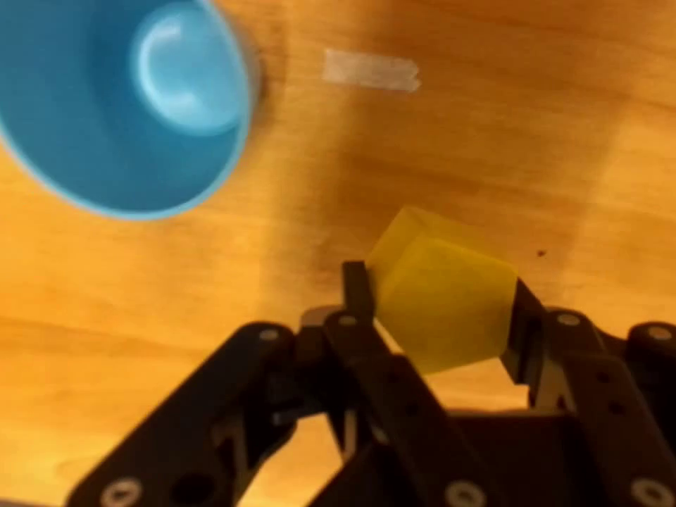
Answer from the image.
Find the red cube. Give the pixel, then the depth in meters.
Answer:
No red cube in this image
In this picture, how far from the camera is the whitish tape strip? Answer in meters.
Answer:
0.23m
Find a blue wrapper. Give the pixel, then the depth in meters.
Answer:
Not in the image
